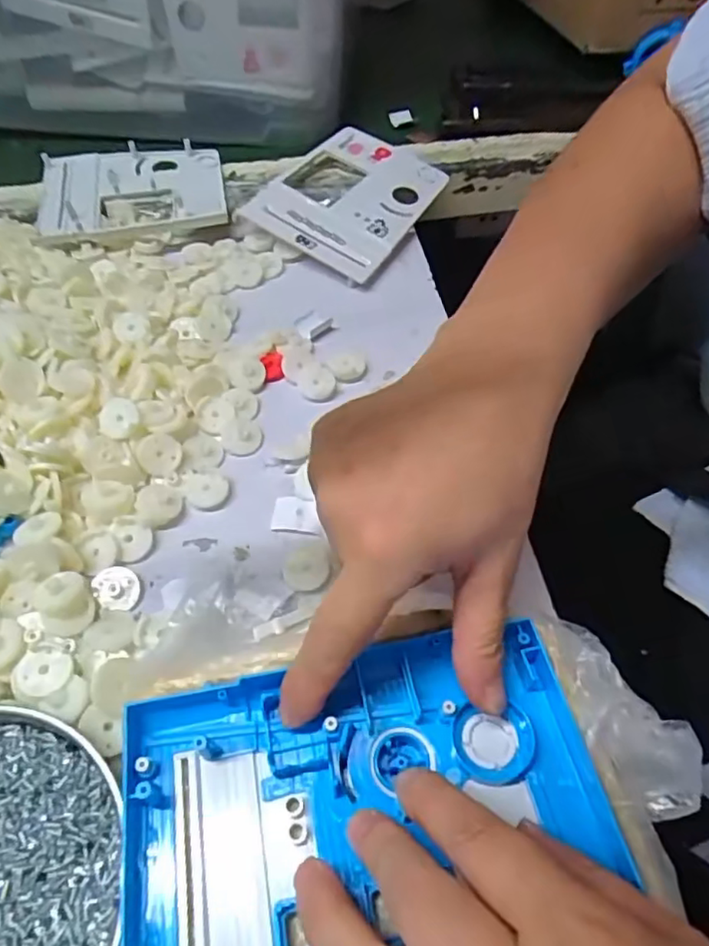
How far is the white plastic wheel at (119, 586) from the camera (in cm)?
30.1
